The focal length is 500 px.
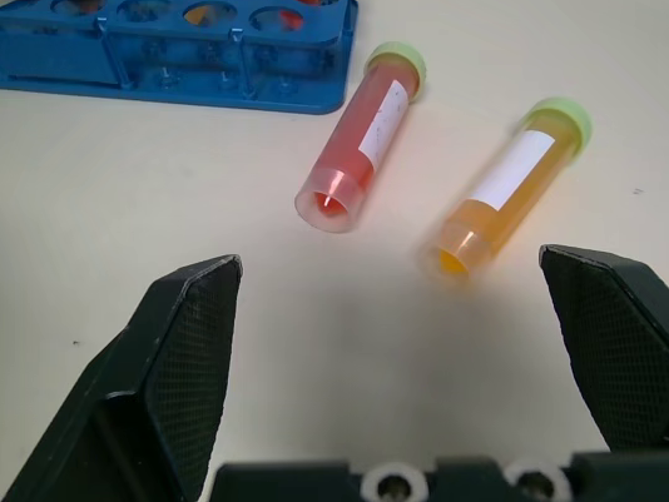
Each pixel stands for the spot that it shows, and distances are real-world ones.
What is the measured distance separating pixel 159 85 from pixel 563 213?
0.225m

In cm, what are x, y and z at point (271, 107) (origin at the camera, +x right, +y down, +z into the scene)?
(-3.5, -8.0, 27.6)

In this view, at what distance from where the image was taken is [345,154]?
22.4cm

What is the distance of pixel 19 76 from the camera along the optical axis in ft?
0.928

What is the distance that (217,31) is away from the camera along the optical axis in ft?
0.818

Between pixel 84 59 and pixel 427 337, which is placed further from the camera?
pixel 84 59

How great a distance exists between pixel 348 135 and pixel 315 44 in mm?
54

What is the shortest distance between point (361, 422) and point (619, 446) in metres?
0.115

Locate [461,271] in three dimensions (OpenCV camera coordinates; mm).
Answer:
(57, 9, 218)

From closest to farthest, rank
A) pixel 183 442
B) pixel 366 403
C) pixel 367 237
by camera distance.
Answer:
1. pixel 183 442
2. pixel 366 403
3. pixel 367 237

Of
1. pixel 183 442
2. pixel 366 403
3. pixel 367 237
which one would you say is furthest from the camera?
pixel 367 237

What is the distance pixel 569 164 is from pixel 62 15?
270 millimetres

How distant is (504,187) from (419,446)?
11.2 cm

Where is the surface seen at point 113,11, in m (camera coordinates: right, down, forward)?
(-0.114, -0.123, 0.259)

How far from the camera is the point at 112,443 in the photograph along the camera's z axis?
60 millimetres

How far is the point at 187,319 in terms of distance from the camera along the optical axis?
0.074 meters

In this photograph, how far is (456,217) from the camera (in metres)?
0.204

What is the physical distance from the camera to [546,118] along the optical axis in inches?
9.17

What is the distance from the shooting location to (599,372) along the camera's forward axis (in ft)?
0.260

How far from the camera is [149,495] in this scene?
2.61 inches

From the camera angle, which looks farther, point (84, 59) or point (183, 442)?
point (84, 59)

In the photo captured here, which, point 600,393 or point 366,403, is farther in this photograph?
point 366,403

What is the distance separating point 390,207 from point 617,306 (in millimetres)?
169
